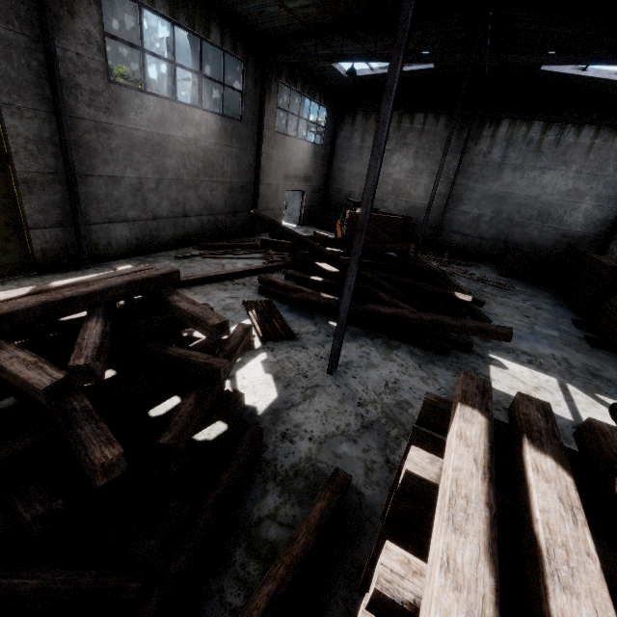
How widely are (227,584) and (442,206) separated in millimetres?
19943

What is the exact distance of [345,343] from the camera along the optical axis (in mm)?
7121

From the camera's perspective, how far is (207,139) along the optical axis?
11492mm

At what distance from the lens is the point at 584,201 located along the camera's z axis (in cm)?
1555

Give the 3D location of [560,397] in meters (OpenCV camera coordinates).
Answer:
(5.20, 1.84, 6.37)

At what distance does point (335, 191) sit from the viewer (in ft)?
69.6

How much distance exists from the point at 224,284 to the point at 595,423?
850cm

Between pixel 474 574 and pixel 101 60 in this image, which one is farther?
pixel 101 60

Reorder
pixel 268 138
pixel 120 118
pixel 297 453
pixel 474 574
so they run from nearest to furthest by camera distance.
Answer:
pixel 474 574 → pixel 297 453 → pixel 120 118 → pixel 268 138

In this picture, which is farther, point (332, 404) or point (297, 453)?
point (332, 404)

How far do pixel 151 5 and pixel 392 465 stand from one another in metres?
12.6

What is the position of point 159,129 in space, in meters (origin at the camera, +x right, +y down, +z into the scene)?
(-4.71, -5.65, 9.75)

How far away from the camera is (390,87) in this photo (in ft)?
13.2

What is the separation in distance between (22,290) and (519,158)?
20.6m

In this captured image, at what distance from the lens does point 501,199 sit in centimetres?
1708

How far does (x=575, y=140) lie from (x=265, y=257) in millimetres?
16173

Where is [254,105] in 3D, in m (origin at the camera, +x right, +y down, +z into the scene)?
(-2.27, -8.61, 13.09)

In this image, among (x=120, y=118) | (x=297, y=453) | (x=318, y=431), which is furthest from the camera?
(x=120, y=118)

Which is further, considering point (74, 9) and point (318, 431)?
point (74, 9)

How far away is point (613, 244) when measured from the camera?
15070 millimetres

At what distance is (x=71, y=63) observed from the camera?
7359 mm

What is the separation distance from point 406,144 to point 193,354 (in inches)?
757

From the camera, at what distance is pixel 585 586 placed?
1389 millimetres
